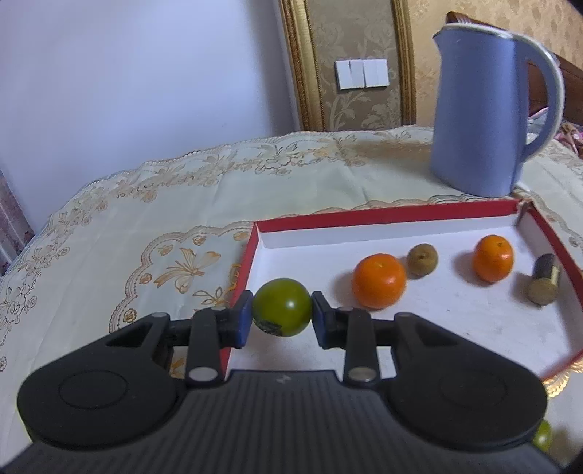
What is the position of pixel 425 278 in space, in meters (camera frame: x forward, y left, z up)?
(0.219, -0.128, -0.044)

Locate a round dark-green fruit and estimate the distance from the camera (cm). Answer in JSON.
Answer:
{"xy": [282, 305], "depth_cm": 13.2}

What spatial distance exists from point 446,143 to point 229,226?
319mm

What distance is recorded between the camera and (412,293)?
210 millimetres

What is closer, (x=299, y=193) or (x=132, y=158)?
(x=299, y=193)

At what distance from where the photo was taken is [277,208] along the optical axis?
353 millimetres

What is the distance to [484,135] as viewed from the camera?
0.857 feet

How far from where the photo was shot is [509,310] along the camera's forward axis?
0.554 ft

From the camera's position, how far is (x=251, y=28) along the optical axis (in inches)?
26.05

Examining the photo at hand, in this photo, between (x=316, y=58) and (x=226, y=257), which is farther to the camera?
(x=316, y=58)

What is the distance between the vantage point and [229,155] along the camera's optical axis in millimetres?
528

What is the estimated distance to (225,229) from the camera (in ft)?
1.088

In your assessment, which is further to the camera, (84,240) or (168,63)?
(168,63)

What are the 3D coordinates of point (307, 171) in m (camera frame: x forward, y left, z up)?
(0.420, -0.039, 0.093)

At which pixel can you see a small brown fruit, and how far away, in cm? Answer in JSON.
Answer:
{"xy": [421, 256], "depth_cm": 21.1}

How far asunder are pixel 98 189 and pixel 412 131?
75.3 cm

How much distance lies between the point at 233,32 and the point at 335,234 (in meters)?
0.748

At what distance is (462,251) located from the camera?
0.232 m

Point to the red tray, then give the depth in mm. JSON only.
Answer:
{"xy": [383, 215], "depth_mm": 258}

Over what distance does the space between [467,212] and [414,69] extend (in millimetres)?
726
